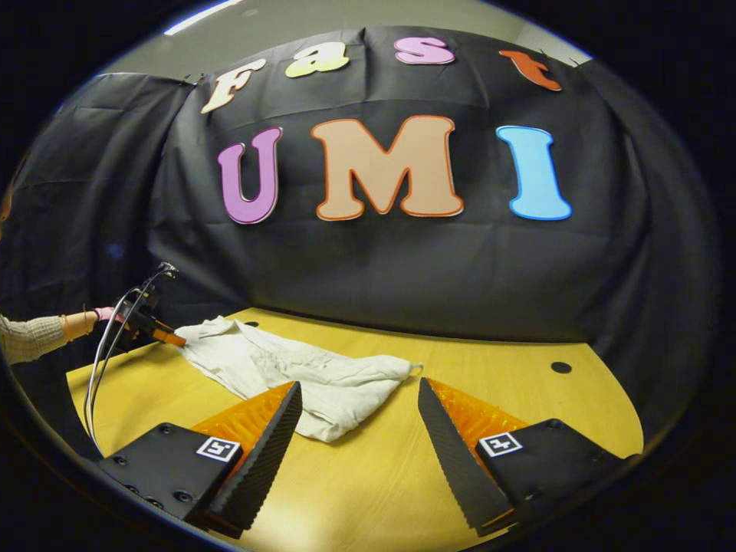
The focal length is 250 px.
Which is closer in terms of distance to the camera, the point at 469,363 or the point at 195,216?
the point at 469,363

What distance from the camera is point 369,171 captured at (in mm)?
563

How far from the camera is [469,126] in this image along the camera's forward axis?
0.470 metres

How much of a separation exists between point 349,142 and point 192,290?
87.6 cm

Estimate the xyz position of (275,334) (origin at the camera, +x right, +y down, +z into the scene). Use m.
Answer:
(-0.271, 0.195, 0.662)

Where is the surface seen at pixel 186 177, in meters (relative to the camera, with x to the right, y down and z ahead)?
(-0.726, -0.465, 0.711)

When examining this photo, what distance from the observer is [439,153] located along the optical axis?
1.674 ft

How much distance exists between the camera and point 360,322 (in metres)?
0.708

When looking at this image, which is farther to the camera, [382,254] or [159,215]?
[159,215]

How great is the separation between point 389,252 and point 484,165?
35.4 centimetres

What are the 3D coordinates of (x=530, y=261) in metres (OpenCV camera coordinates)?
(0.393, -0.042, 0.494)

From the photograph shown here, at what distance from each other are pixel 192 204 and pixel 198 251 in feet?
0.713

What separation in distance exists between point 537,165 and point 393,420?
695 millimetres

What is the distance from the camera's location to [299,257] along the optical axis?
687 mm

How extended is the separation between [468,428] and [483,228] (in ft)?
1.764

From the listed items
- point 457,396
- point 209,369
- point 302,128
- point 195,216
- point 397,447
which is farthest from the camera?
point 195,216

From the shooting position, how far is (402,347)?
59.0 cm

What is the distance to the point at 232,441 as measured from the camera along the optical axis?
71mm

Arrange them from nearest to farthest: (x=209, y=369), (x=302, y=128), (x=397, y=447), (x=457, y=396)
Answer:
(x=457, y=396) < (x=397, y=447) < (x=209, y=369) < (x=302, y=128)

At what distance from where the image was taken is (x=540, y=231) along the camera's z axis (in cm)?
47.3

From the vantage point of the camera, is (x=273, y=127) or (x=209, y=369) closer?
(x=209, y=369)

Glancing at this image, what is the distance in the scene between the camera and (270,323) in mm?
751

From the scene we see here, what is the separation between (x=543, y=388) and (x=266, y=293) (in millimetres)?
848
